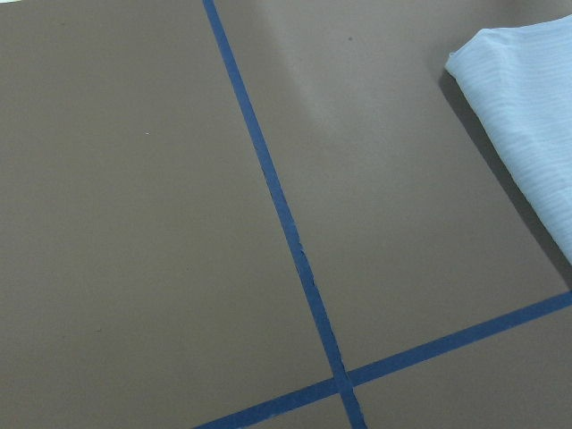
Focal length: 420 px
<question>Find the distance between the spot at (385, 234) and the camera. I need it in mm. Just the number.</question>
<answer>322</answer>
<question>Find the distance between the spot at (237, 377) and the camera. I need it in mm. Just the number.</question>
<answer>271</answer>
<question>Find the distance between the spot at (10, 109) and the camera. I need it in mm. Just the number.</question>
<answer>338</answer>
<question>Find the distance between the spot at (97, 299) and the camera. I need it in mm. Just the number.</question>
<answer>284</answer>
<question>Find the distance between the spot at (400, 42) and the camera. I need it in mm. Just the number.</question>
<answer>410</answer>
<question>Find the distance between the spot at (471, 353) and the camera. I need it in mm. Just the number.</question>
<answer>292</answer>
